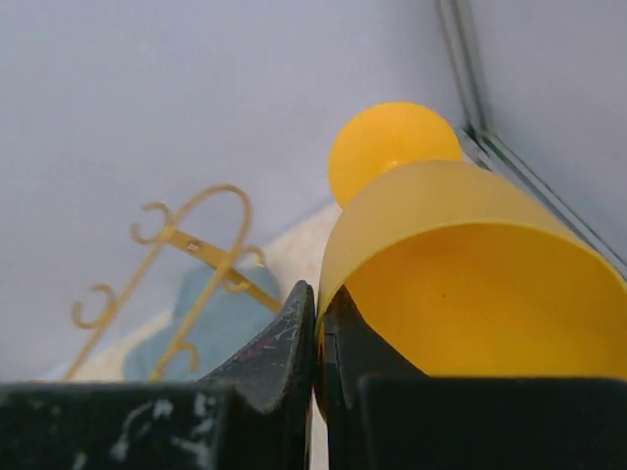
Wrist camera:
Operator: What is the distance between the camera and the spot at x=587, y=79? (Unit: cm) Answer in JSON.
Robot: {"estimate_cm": 41.9}
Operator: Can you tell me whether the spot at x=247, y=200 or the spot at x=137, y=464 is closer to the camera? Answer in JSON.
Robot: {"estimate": "spot at x=137, y=464"}
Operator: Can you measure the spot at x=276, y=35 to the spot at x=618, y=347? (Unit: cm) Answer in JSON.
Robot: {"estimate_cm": 51.5}
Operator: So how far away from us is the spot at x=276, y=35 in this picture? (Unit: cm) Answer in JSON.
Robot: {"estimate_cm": 55.1}
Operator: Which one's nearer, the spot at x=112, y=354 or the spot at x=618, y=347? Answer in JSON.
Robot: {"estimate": "spot at x=618, y=347"}
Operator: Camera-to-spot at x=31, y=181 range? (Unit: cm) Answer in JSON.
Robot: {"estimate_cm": 57.8}
